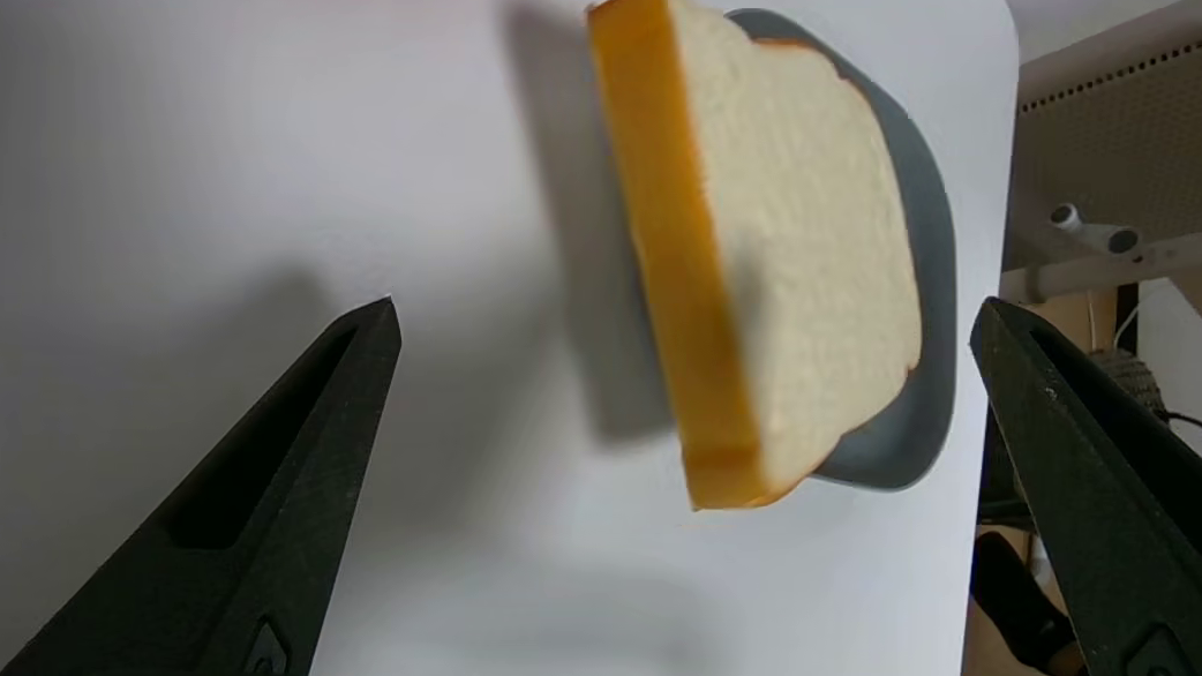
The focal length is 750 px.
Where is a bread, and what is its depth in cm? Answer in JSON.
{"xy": [797, 258], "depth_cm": 17.7}
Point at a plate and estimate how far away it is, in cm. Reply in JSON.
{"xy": [930, 279], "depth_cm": 26.8}
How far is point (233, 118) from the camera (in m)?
0.148
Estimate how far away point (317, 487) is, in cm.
8.9
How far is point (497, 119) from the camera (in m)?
0.187
